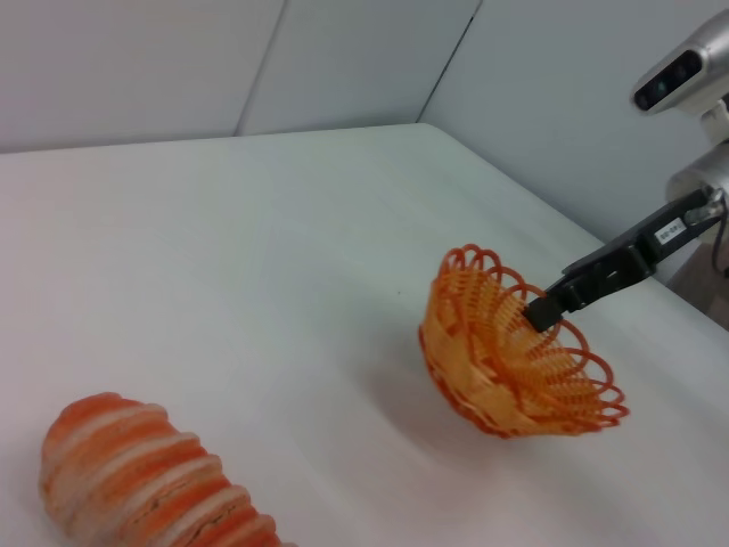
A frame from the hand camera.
Of the two, the spot at pixel (288, 76) and the spot at pixel (361, 496), which one is farther back?
A) the spot at pixel (288, 76) B) the spot at pixel (361, 496)
A

So which is further, the spot at pixel (433, 55) or the spot at pixel (68, 476)?
A) the spot at pixel (68, 476) B) the spot at pixel (433, 55)
B

Check which of the spot at pixel (23, 277) and the spot at pixel (264, 210) is farther from the camera.
A) the spot at pixel (23, 277) B) the spot at pixel (264, 210)
B

